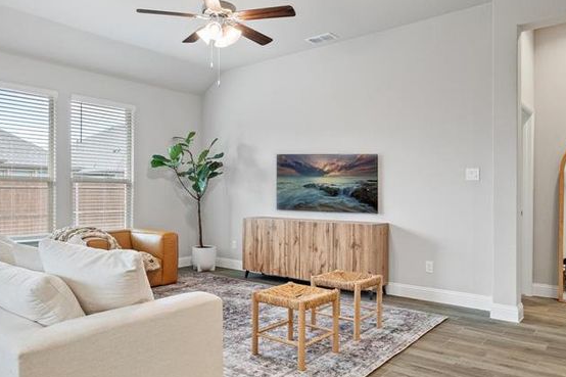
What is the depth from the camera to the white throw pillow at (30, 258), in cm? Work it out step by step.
Edge pixels: (14, 258), (40, 258)
Physical size parallel to the image plane ~ 16.3 cm
Size in the image = 40 - 14 = 26 px
Focal length ~ 440 px
Distance = focal length * physical size / size in the image = 440 * 16.3 / 26 = 275.8 cm
